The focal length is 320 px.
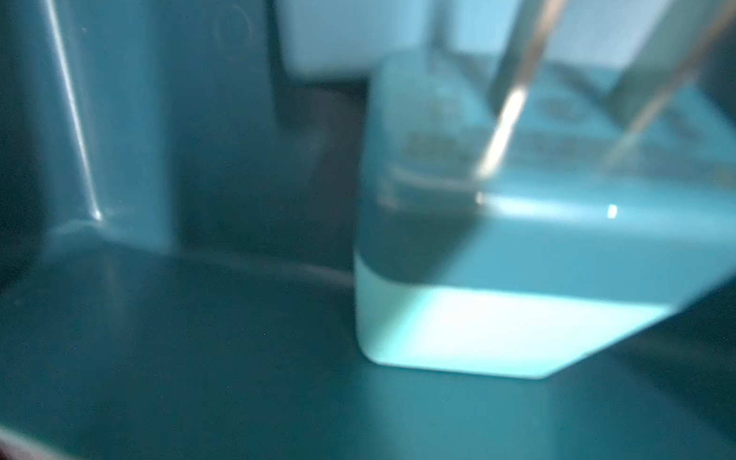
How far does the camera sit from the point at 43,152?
0.092m

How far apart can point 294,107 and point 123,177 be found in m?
0.062

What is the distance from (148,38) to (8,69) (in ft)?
0.123

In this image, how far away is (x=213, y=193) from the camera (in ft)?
0.301

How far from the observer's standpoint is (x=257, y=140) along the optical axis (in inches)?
3.34

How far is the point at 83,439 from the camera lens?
0.140ft

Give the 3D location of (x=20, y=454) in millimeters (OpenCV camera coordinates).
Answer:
(-225, 136, 193)

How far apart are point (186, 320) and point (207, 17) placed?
0.068 meters

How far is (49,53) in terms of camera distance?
0.298 feet

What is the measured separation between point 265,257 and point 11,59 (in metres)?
0.081

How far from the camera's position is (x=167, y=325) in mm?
67

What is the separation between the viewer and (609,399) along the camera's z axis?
0.188ft

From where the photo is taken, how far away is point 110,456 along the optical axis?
0.134ft

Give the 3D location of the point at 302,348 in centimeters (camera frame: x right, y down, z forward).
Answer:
(-1.3, 2.3, 6.4)

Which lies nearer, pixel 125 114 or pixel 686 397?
pixel 686 397

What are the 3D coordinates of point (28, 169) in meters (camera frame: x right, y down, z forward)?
(-0.096, -0.016, 0.089)

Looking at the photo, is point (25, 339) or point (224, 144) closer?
point (25, 339)

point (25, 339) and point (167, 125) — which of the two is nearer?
point (25, 339)

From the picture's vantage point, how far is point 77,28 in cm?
9.0

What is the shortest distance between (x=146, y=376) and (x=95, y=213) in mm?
76

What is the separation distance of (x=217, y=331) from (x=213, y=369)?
11 millimetres
